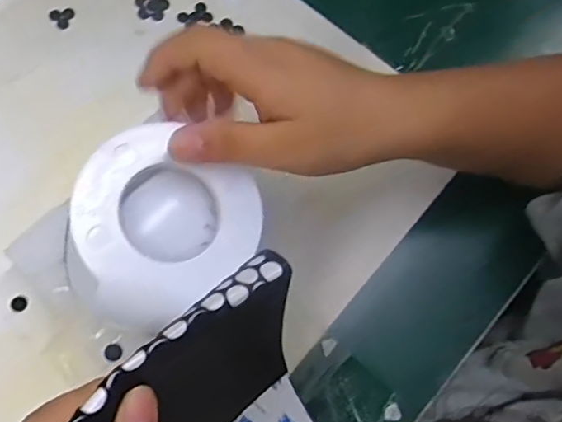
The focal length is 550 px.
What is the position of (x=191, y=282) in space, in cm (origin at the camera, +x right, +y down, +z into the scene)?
(-4.1, 3.3, 25.5)

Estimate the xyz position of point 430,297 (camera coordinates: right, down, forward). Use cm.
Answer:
(11.0, 6.4, 40.5)

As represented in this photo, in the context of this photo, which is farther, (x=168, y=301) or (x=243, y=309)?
(x=243, y=309)

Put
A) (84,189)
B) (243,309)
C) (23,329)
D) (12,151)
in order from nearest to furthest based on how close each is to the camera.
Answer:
(84,189) → (243,309) → (23,329) → (12,151)

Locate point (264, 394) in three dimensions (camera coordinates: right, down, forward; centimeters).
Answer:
(-1.0, 10.5, 31.4)

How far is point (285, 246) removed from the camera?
1.287ft

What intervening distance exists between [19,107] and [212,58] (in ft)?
0.756

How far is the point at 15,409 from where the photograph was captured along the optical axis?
33.8cm

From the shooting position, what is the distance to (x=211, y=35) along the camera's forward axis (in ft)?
0.789

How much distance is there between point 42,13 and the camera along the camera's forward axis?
0.421m

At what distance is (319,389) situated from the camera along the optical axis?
0.348 m

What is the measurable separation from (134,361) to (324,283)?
0.684 ft

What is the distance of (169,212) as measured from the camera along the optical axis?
270mm

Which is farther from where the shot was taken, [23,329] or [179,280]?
[23,329]

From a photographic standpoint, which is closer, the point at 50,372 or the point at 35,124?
the point at 50,372

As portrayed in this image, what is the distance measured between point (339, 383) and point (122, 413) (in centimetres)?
17.6

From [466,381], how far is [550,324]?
0.060 metres

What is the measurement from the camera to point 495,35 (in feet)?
1.592

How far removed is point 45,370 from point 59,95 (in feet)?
0.651

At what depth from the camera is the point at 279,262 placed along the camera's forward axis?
24.3cm

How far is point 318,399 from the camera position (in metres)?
0.348

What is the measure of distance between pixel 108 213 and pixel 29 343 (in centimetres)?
15.7

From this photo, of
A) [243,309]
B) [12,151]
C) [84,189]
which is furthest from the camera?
[12,151]
